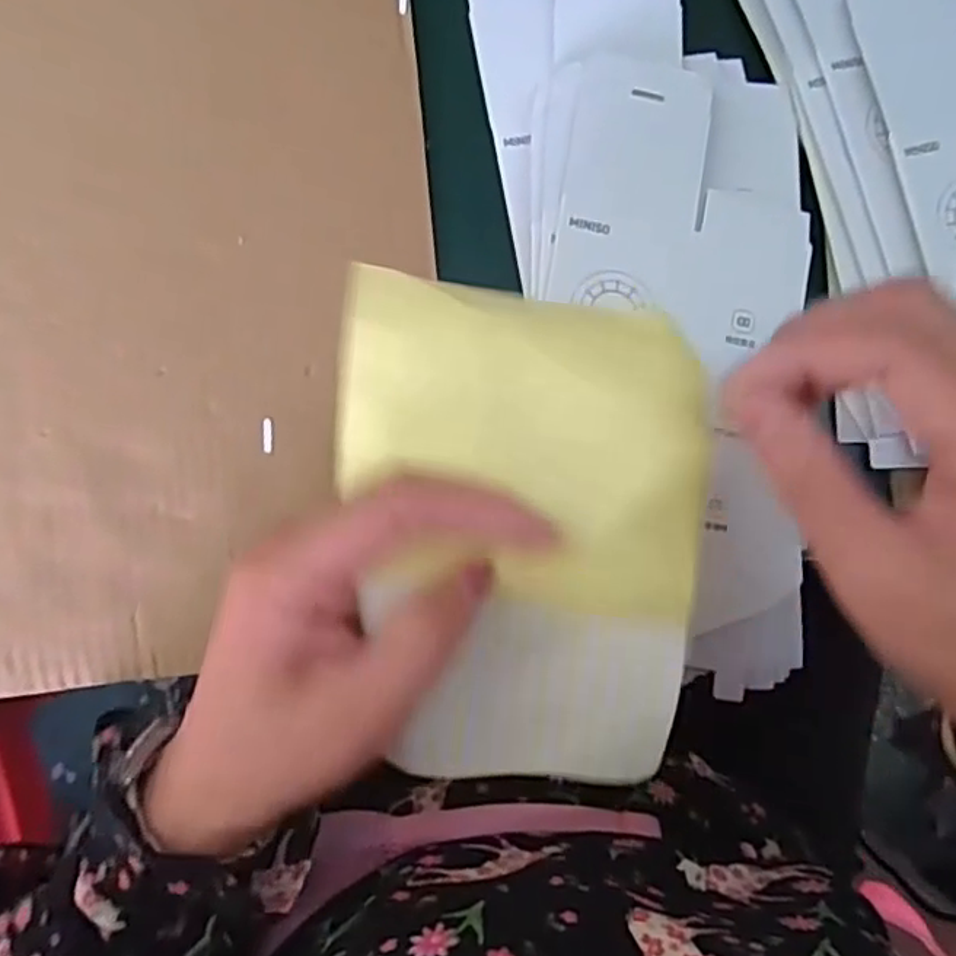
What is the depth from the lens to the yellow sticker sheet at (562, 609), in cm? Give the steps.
Edge pixels: (514, 295), (514, 777)
Actual size parallel to the image plane ≈ 15.1 cm
Size in the image = 777 - 295 = 482 px
Focal length ≈ 840 px
Depth = focal length * actual size / size in the image = 840 * 15.1 / 482 = 26.3 cm
